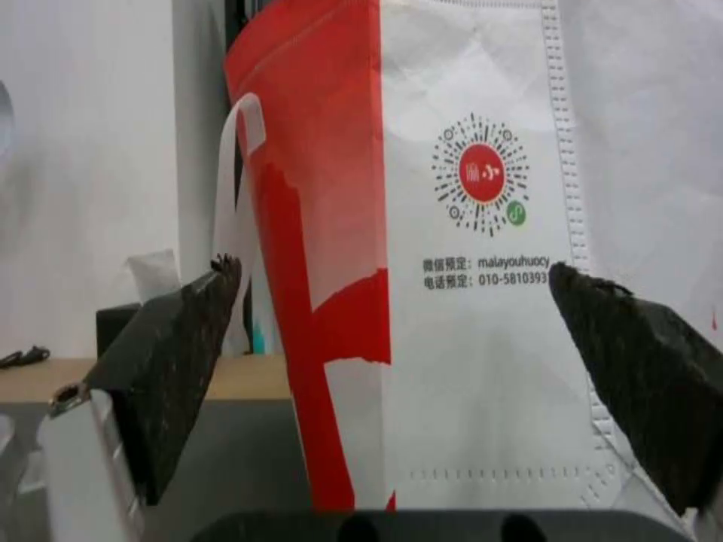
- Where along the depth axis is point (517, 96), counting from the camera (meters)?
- Relative to the camera, point (517, 96) sits at a depth of 0.183 meters.
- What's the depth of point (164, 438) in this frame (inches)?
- The depth of point (164, 438) is 3.1 inches.
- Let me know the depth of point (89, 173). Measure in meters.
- Point (89, 173) appears at a camera distance of 0.846 meters.
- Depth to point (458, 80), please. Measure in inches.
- The distance between the lens and point (458, 80) is 7.2 inches.
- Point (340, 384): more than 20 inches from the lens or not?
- No.
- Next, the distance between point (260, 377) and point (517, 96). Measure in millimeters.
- The direct distance between point (260, 377) and point (517, 96) works out to 598 millimeters.
